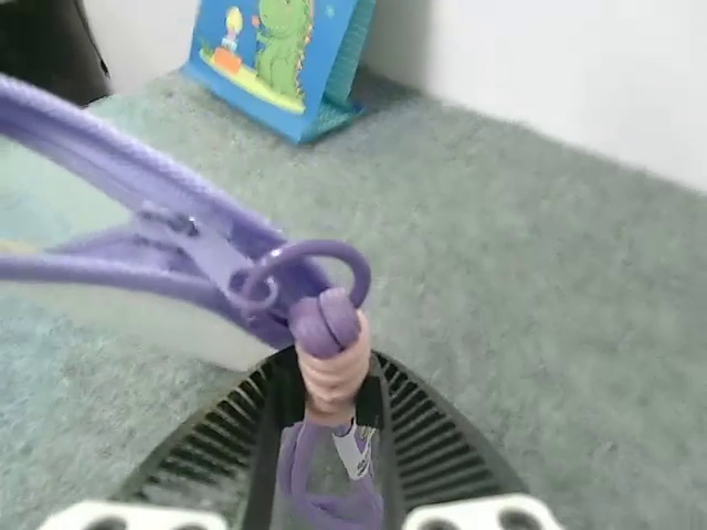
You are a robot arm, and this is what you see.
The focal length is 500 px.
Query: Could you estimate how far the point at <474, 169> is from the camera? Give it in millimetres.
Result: 413 millimetres
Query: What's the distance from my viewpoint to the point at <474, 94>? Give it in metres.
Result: 0.473 metres
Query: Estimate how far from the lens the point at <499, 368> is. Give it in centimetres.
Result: 28.3 centimetres
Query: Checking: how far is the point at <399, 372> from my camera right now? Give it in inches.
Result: 4.6 inches
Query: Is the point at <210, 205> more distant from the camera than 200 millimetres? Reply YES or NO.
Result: NO
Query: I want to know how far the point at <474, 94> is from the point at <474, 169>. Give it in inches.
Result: 4.1 inches
